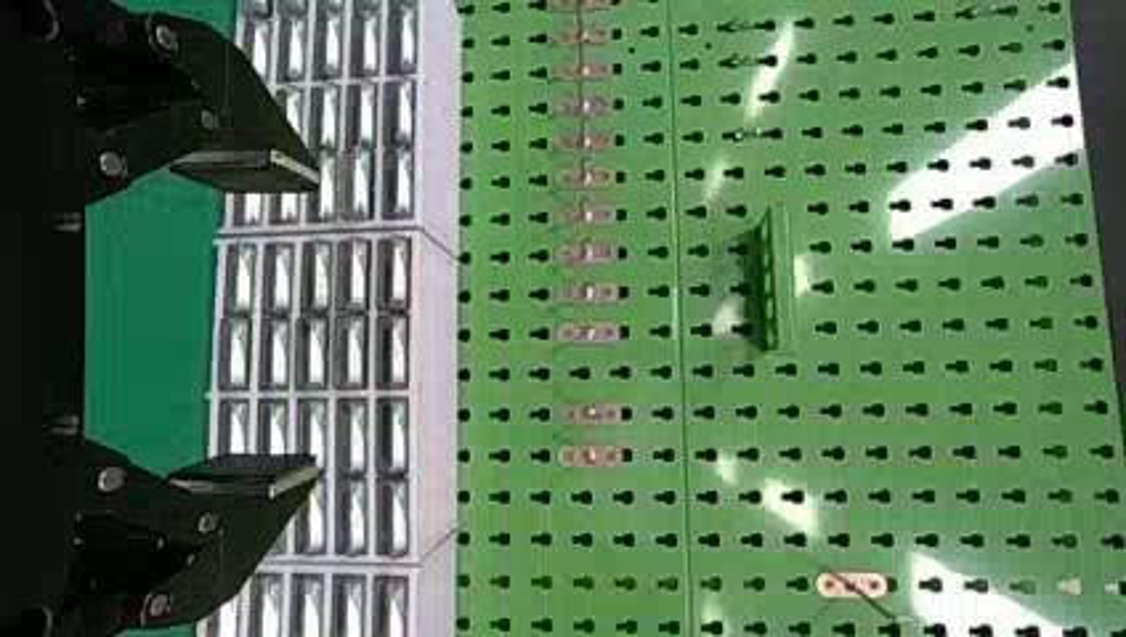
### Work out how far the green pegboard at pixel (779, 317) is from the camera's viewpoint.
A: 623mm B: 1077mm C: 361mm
A

